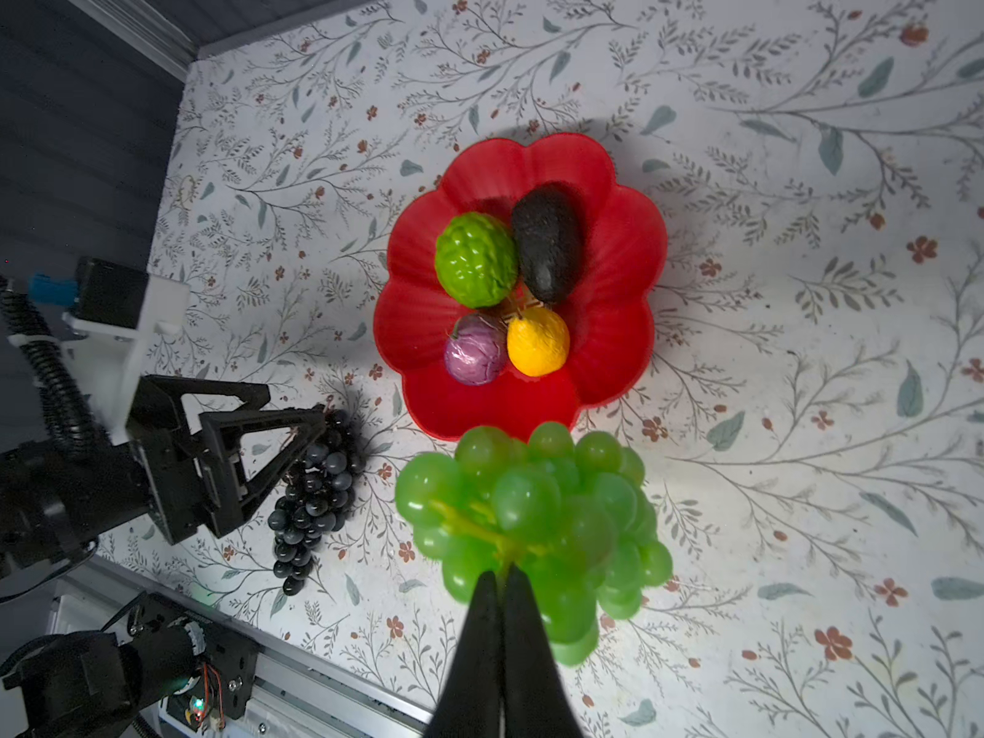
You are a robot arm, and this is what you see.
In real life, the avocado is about 8.8 cm long.
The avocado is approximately 5.2 cm in width.
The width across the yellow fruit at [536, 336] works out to 5.0 cm.
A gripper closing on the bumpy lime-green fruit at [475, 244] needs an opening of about 6.8 cm.
